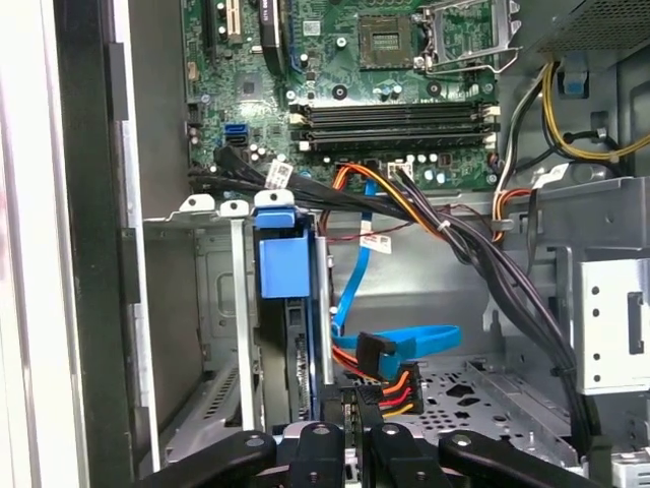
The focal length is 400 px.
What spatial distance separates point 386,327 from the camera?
1.130 ft

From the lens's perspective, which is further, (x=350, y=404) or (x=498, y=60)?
(x=498, y=60)

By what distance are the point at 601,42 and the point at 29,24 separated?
1.447ft

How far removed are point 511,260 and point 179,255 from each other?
0.22 m

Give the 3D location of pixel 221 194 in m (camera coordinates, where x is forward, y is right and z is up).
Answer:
(0.312, -0.078, 0.042)

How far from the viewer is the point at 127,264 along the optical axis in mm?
167

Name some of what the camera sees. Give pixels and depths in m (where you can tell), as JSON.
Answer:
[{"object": "flat blue ribbon cable", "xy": [406, 341]}, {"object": "green motherboard", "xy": [386, 92], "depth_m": 0.312}, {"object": "drive cage", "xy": [215, 306], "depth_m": 0.333}, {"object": "disk", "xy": [282, 266], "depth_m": 0.180}]

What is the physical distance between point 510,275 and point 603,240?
53mm

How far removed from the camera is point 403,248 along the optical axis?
343mm

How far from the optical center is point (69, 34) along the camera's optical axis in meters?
0.16

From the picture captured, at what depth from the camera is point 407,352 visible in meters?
0.18

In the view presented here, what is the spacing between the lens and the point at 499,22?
299mm

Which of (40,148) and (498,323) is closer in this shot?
(498,323)

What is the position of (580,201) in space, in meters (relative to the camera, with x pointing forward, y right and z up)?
(0.226, 0.146, 0.026)

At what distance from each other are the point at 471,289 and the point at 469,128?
0.13 meters

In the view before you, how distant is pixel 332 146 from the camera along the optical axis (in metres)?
0.30

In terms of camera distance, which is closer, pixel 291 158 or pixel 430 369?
pixel 291 158

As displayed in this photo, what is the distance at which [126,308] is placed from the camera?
0.549 feet
